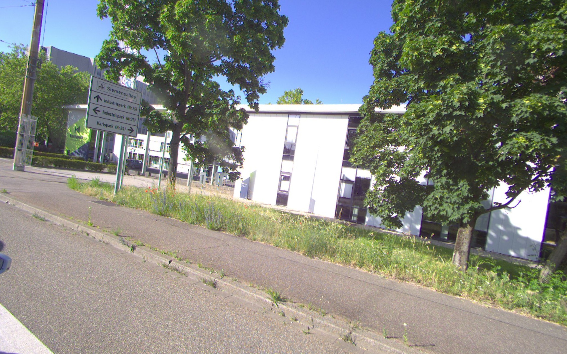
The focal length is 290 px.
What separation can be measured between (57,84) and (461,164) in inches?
2303

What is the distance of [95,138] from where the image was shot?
161 ft

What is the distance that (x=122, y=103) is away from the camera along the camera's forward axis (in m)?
11.2

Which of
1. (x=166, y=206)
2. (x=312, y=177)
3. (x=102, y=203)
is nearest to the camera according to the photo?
(x=166, y=206)

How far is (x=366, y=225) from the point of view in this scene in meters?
20.9

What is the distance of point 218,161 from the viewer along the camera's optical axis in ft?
47.1

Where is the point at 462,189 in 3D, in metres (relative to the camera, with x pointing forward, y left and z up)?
(7.50, -4.57, -0.12)

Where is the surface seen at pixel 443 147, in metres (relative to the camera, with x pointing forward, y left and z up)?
(5.81, -3.16, 0.73)

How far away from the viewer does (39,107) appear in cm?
4654

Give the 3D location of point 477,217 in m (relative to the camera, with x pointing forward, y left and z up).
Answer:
(7.96, -5.28, -0.86)

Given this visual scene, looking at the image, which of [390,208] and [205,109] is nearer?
[390,208]

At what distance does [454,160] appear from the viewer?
603 cm

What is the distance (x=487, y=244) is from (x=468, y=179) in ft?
45.6

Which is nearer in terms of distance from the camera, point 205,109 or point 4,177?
point 205,109

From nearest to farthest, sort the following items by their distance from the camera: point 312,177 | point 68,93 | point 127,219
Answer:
point 127,219
point 312,177
point 68,93

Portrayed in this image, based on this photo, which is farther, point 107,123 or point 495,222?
point 495,222

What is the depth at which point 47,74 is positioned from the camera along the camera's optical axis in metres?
44.3

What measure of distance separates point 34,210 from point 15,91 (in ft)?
161

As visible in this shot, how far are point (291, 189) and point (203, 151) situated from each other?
10543mm

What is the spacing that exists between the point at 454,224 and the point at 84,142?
51.5m

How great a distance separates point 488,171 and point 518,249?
1366cm

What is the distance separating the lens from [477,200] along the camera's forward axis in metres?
7.98

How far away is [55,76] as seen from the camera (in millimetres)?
44717
